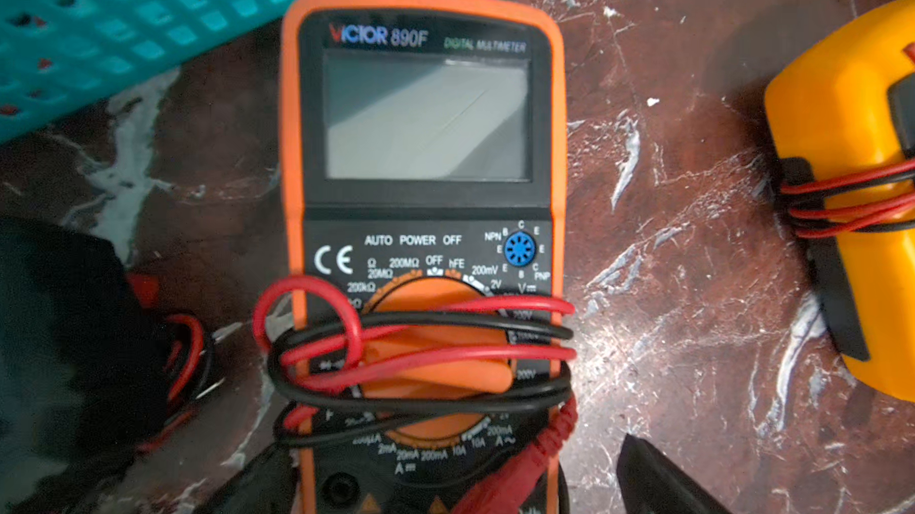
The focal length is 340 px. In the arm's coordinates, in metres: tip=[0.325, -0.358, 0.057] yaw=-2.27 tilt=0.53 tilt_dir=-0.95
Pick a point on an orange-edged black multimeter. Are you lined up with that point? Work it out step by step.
Orange-edged black multimeter: pixel (423, 91)
Where the gripper would land: (457, 453)
Error right in the image ~ -0.010 m
Error up in the image ~ 0.094 m
Image right, in the arm's axes = (cos(yaw), sin(yaw)) = (cos(-2.27), sin(-2.27)) = (-0.644, -0.765)
Image up, in the arm's axes = (-sin(yaw), cos(yaw)) = (0.765, -0.644)
Move = error right * image right + error up * image up = -0.010 * (-0.644, -0.765) + 0.094 * (0.765, -0.644) = (0.078, -0.053) m
Goal = tip + move = (0.325, -0.358) + (0.078, -0.053) = (0.403, -0.411) m
Distance to move = sqrt(0.078**2 + (-0.053)**2) = 0.094 m
Lined up (within 0.02 m)? 0.094 >= 0.02, so no
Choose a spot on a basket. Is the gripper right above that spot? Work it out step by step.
Basket: pixel (78, 26)
Where the gripper would land: (457, 453)
Error right in the image ~ -0.096 m
Error up in the image ~ 0.106 m
Image right, in the arm's axes = (cos(yaw), sin(yaw)) = (cos(-2.27), sin(-2.27)) = (-0.644, -0.765)
Image up, in the arm's axes = (-sin(yaw), cos(yaw)) = (0.765, -0.644)
Move = error right * image right + error up * image up = -0.096 * (-0.644, -0.765) + 0.106 * (0.765, -0.644) = (0.143, 0.005) m
Goal = tip + move = (0.325, -0.358) + (0.143, 0.005) = (0.468, -0.353) m
Distance to move = sqrt(0.143**2 + 0.005**2) = 0.143 m
Lined up (within 0.02 m)? 0.143 >= 0.02, so no
